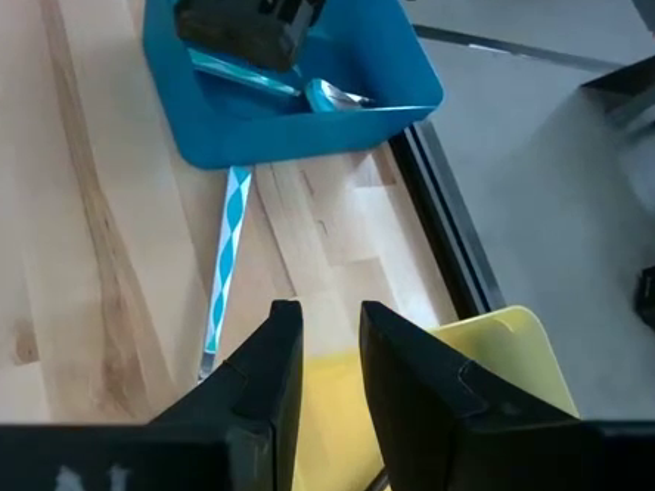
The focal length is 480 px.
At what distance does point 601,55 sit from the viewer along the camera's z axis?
2.860 m

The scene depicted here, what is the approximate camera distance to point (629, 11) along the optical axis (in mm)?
3366

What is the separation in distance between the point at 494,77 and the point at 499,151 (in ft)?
1.390

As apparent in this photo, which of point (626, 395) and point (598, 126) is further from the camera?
point (598, 126)

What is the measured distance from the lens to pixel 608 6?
3188mm

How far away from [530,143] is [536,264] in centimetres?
59.6

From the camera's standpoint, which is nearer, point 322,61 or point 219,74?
point 219,74

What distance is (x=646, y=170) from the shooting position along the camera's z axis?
8.461ft

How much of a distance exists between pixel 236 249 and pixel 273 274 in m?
0.032

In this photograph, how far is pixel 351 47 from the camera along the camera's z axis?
0.394 meters

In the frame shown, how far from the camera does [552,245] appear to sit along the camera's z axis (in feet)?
6.301

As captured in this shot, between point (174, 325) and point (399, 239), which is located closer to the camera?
point (174, 325)

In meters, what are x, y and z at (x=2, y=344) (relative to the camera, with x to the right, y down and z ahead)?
(-0.150, 0.046, 0.210)

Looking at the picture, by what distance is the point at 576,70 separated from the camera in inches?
103.25

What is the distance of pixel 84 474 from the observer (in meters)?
0.033

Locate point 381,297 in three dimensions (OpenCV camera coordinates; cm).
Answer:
(3.6, 3.5, 33.3)

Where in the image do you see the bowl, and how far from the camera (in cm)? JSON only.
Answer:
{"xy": [334, 92], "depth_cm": 35.6}

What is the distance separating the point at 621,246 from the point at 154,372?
7.797ft
